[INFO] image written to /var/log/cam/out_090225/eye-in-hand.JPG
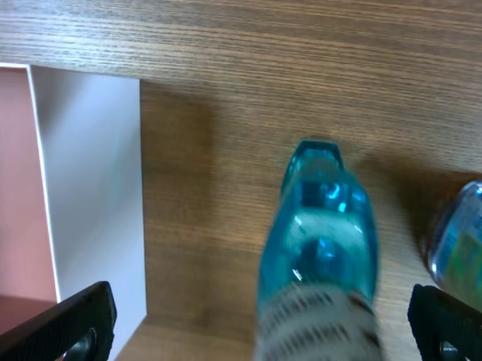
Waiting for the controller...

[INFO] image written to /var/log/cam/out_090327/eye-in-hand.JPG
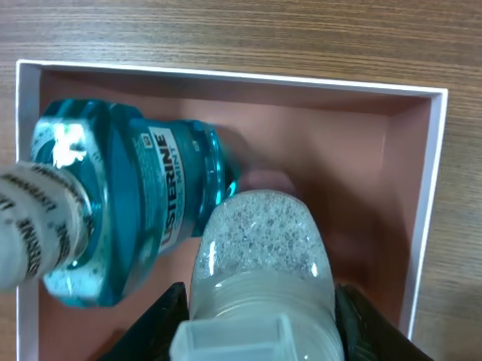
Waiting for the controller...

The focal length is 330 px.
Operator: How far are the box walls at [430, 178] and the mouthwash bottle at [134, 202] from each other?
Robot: 4.6 inches
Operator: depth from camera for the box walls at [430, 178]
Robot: 5.2 inches
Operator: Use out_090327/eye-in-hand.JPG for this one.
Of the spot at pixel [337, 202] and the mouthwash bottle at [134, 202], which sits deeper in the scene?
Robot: the spot at pixel [337, 202]
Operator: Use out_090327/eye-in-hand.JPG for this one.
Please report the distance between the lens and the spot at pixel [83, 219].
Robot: 4.0 inches
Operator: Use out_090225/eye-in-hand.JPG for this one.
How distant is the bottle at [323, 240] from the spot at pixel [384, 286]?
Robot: 7.0 inches
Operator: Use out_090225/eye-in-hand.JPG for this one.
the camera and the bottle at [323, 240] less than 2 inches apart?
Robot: no
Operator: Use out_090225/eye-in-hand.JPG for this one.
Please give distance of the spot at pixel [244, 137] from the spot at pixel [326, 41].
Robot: 3.2 inches
